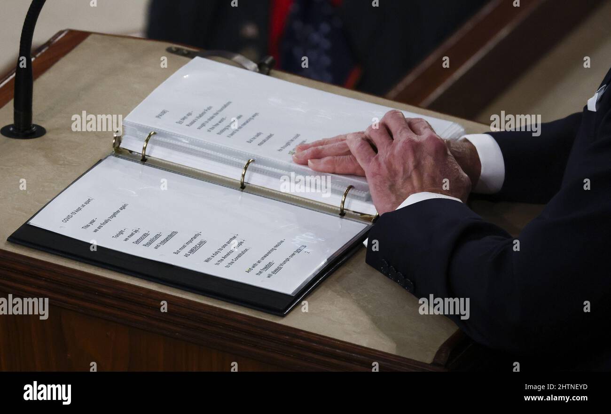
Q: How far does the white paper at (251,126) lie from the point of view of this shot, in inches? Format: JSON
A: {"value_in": 54.7}
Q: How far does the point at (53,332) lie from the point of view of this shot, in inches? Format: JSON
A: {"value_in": 48.7}
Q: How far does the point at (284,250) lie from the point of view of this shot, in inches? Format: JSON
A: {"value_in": 48.8}
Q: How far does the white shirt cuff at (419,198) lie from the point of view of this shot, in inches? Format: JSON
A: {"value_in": 50.8}
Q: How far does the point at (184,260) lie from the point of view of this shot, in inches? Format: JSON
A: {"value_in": 47.7}
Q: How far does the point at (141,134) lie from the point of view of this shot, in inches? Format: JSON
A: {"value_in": 53.8}
